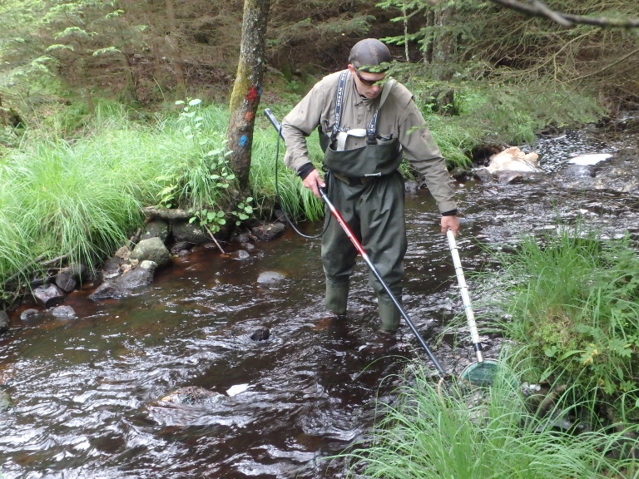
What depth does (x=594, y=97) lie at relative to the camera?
12.4ft

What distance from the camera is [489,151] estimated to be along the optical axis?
11.1 metres

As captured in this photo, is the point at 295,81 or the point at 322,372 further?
the point at 295,81

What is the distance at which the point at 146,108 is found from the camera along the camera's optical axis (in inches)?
451

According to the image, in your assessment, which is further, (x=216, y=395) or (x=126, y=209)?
(x=126, y=209)

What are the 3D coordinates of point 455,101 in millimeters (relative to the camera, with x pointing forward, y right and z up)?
(8041, 1968, 2007)

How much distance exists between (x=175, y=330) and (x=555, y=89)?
3.61 metres

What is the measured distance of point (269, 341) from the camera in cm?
464

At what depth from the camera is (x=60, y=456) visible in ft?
11.0

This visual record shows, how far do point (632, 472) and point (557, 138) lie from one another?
36.8ft

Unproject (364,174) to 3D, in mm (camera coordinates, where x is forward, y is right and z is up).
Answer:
(4089, 328, 483)

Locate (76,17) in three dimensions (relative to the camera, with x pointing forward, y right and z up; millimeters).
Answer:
(9249, -4133, 3779)

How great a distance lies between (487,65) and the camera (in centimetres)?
377

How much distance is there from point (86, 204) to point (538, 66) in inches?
193

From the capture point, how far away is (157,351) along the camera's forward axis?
15.1 ft

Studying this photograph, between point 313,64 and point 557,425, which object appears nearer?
point 557,425

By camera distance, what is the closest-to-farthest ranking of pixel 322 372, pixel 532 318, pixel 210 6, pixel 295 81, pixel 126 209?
pixel 532 318 < pixel 322 372 < pixel 126 209 < pixel 210 6 < pixel 295 81

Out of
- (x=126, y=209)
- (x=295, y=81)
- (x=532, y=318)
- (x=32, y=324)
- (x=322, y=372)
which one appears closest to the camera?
(x=532, y=318)

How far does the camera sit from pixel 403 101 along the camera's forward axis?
156 inches

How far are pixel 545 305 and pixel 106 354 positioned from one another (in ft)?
11.3

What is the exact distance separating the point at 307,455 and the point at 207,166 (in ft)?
15.3

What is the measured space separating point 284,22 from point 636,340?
1229 cm

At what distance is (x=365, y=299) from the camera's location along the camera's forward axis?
533cm
